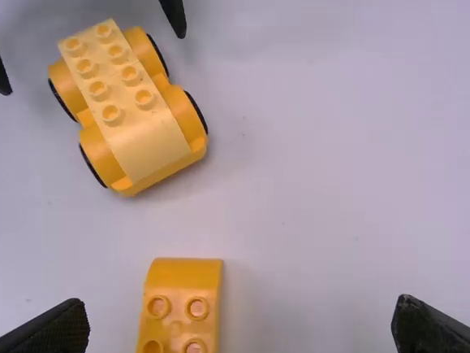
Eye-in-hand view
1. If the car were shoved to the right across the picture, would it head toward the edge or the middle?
the middle
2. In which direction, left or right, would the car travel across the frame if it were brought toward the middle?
right
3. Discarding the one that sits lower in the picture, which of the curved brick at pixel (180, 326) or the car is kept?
the car
